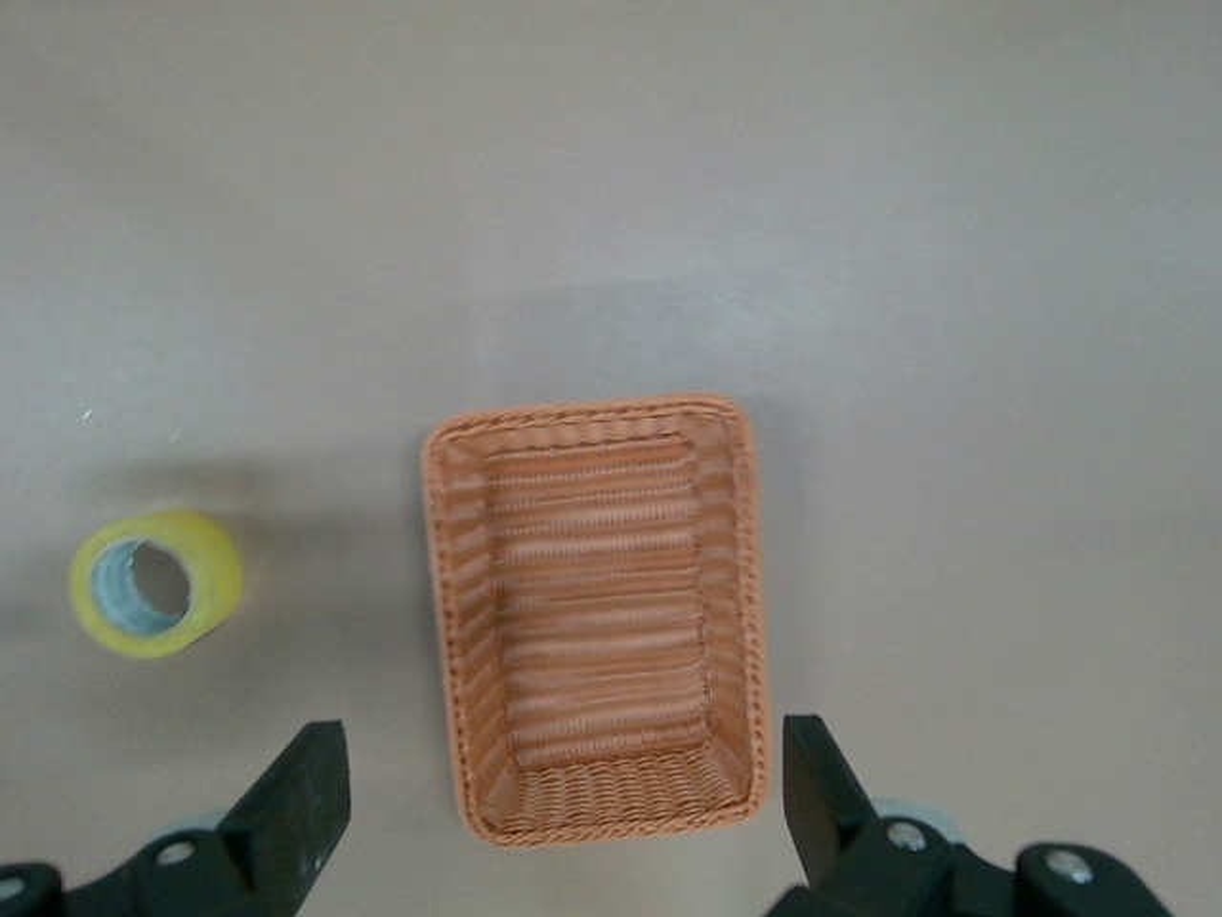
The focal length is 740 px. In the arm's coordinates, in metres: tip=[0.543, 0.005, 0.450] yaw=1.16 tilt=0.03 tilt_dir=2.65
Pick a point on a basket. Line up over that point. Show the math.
Basket: pixel (592, 526)
Spot straight below the gripper: (596, 490)
Gap right in the image ≈ -0.002 m
Gap up in the image ≈ -0.029 m
Image right, in the arm's axes = (cos(yaw), sin(yaw)) = (cos(1.16), sin(1.16)) = (0.399, 0.917)
Image up, in the arm's axes = (-sin(yaw), cos(yaw)) = (-0.917, 0.399)
Move = gap right × image right + gap up × image up = -0.002 × (0.399, 0.917) + (-0.029) × (-0.917, 0.399) = (0.026, -0.013) m
Target = tip + move = (0.543, 0.005) + (0.026, -0.013) = (0.569, -0.008) m
Distance to move = √(0.026² + (-0.013)²) = 0.029 m
Lined up to begin with (within 0.02 m)? 0.029 ≥ 0.02, so no
